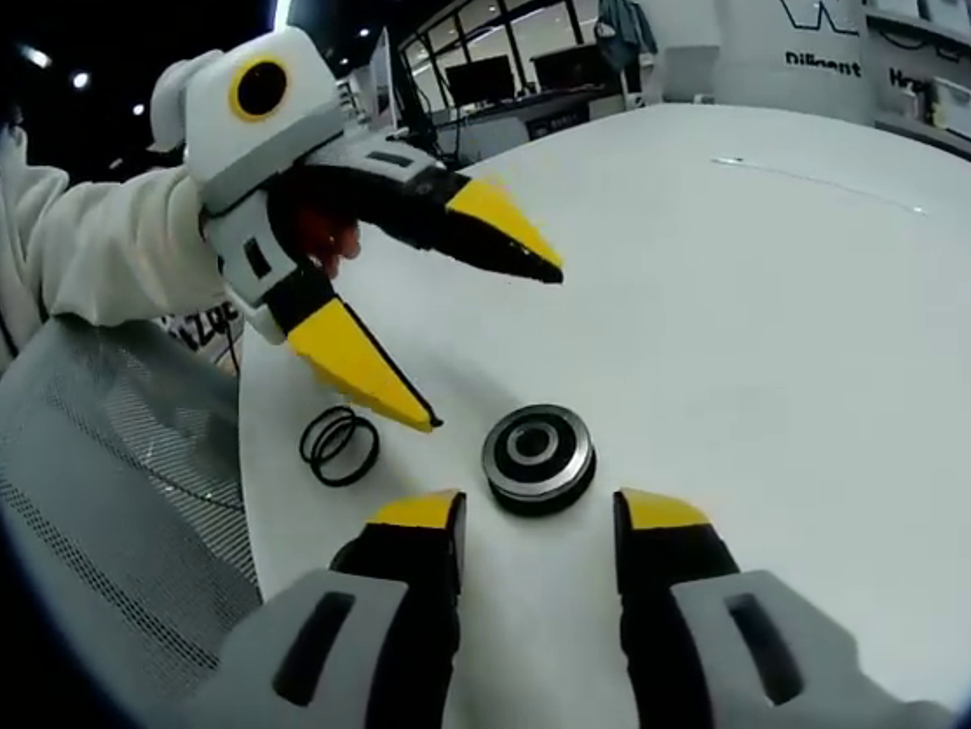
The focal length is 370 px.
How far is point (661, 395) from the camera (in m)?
0.155
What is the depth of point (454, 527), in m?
0.085
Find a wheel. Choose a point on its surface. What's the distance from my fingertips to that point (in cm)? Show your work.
Where the fingertips would meet: at (540, 488), depth ≈ 12.5 cm
Wheel: at (539, 457), depth ≈ 12.4 cm
Ahead = object depth - fingertip depth = 12.4 - 12.5 = -0.1 cm
Right of the fingertips ≈ -0.1 cm
Down from the fingertips ≈ -1.3 cm
Distance = sqrt(ahead^2 + right^2 + down^2) = sqrt((-0.1)^2 + (-0.1)^2 + (-1.3)^2) = 1.3 cm
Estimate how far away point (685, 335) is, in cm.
18.0
